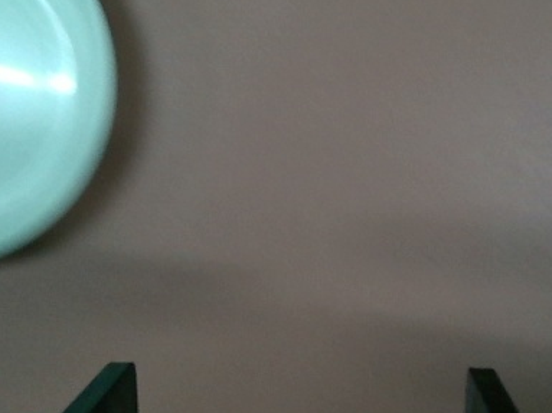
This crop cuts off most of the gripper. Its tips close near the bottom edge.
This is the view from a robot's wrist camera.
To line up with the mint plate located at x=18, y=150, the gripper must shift left.
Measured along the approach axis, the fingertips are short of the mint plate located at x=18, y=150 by 14.0 centimeters.
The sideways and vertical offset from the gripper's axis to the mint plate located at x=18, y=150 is 16.1 centimeters to the left and 6.8 centimeters up.
